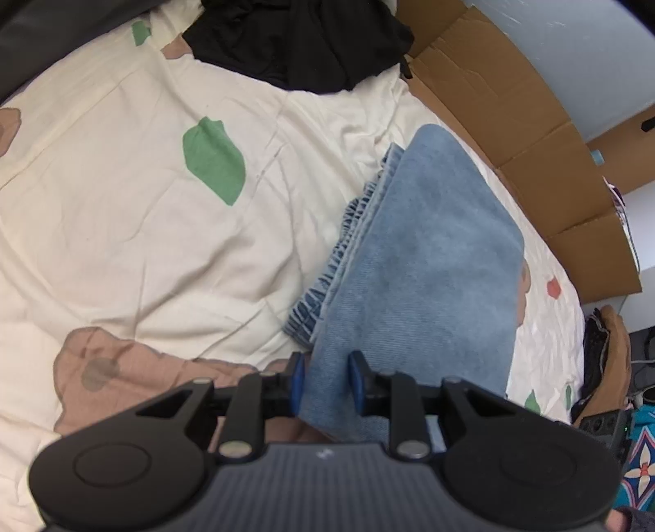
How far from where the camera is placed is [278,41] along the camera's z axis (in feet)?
0.782

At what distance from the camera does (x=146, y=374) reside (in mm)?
154

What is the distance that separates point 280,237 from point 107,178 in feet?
0.453

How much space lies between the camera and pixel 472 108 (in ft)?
1.572

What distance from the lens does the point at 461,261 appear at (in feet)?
0.658

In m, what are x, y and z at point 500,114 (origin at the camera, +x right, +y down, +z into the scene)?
(0.349, -0.339, 0.457)

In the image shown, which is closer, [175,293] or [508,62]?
[175,293]

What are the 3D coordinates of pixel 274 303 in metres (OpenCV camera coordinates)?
(-0.037, 0.014, 0.216)

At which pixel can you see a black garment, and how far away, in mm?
[303,37], 238 mm

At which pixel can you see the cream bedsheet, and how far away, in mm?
[122,204], 163 mm

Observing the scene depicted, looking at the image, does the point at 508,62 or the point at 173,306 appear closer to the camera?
the point at 173,306

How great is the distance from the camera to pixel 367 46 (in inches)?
10.67

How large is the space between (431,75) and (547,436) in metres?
0.629

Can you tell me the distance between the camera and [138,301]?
0.161m

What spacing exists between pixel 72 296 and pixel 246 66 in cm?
25.9

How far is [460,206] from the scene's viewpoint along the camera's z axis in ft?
0.703

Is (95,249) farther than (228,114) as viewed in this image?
No

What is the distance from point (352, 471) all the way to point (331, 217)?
9.02 inches

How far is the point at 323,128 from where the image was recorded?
0.267 meters
